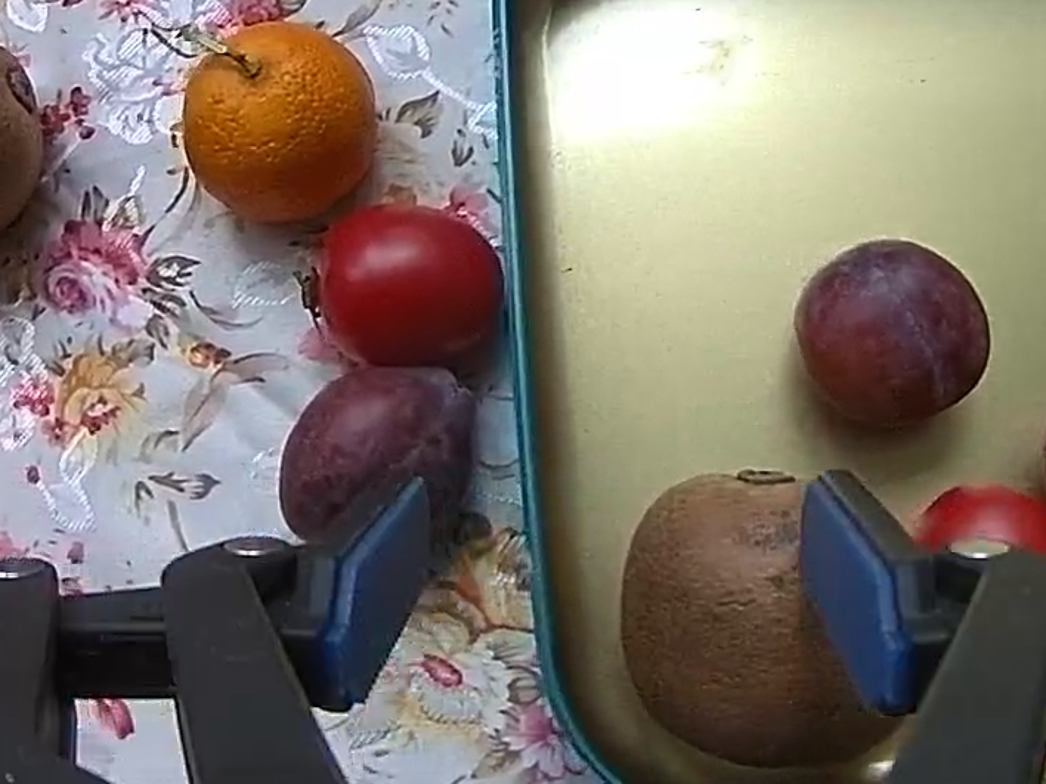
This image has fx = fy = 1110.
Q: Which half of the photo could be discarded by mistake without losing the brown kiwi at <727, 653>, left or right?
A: left
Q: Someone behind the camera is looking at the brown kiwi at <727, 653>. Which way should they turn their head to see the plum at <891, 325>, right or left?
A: right
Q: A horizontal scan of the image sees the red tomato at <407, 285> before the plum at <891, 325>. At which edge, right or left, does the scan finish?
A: right
